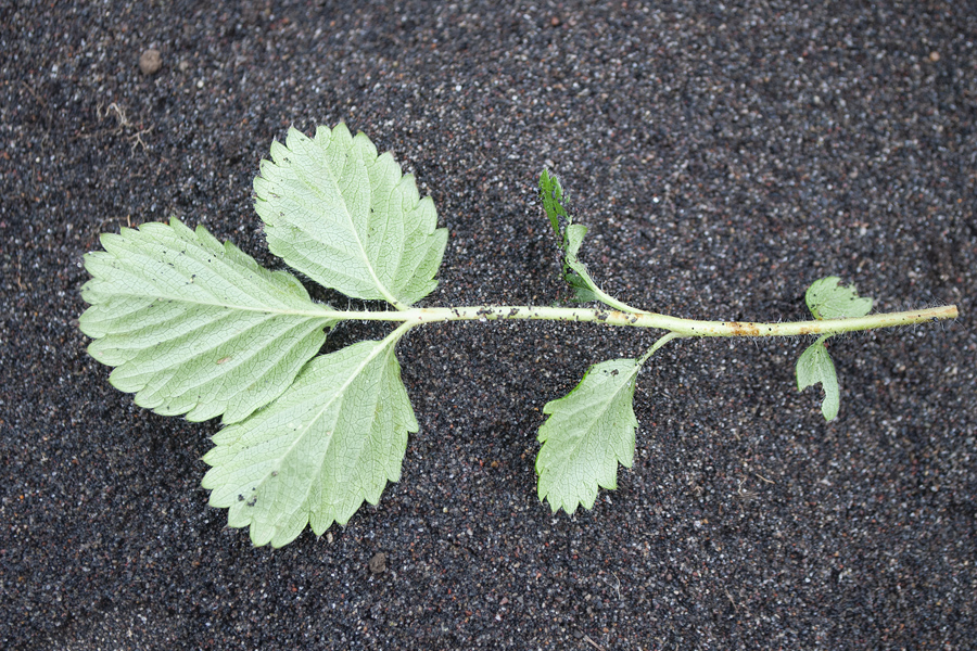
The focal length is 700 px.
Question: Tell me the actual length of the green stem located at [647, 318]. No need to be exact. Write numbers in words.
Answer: Six inches.

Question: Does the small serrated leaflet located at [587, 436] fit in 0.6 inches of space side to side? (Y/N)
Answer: N.

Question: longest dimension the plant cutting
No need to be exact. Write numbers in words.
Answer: Eight inches.

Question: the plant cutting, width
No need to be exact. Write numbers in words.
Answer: Four inches.

